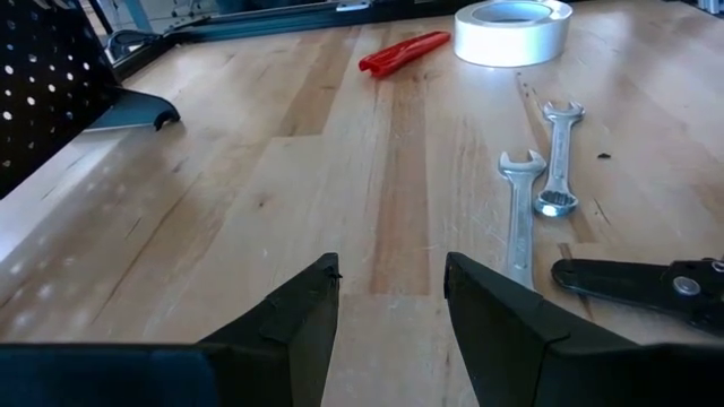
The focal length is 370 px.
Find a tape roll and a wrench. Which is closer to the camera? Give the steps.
Tape roll: at (511, 32), depth ~ 34.7 cm
Wrench: at (522, 173), depth ~ 23.5 cm
Compare the depths: 23.5 < 34.7
Answer: wrench
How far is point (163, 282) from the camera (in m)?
0.206
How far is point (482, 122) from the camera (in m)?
0.292
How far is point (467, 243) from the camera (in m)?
0.199
